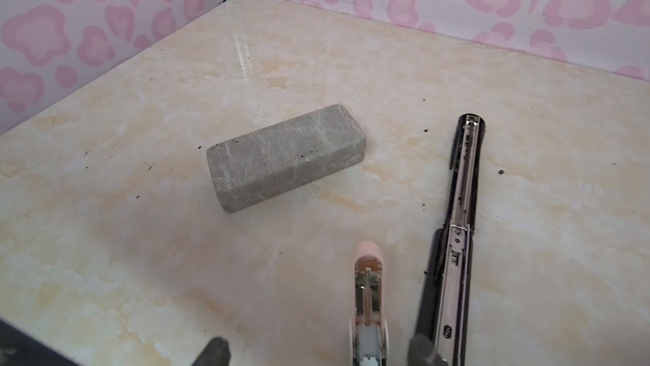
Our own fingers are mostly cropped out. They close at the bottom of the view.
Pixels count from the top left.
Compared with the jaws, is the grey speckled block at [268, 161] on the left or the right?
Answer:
left
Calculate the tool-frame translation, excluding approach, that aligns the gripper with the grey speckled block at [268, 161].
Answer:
left 42 mm and down 67 mm
